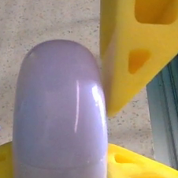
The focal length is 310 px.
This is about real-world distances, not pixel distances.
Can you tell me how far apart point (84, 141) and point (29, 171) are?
1.2cm

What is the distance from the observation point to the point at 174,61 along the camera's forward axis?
44.8cm

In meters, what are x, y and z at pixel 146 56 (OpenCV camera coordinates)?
(0.014, -0.008, 0.074)

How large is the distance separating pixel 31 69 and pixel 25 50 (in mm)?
402

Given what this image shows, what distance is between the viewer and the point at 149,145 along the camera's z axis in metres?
0.36

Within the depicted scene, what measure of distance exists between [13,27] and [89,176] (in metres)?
0.46

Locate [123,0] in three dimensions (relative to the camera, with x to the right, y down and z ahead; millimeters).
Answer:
(8, -21, 71)

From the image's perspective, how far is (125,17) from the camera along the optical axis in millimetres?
71

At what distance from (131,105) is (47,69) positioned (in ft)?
1.12

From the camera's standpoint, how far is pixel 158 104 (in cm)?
40.6

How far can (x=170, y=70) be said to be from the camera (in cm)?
44.1

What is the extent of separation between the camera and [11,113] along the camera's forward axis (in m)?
0.39

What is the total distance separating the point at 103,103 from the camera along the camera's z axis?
0.210 ft

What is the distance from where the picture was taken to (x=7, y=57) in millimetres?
443

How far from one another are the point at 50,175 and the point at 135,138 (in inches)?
12.64

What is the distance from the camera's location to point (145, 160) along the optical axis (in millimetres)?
78

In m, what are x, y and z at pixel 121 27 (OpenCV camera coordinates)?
(0.008, -0.014, 0.072)

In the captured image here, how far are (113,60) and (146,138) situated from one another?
30.7 cm
